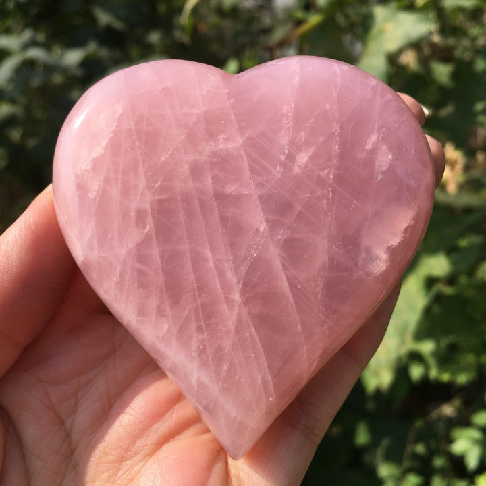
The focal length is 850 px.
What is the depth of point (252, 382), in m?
0.458
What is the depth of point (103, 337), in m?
0.518
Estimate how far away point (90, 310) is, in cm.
52.5
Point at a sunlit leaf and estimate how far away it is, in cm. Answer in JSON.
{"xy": [391, 36], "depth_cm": 54.9}
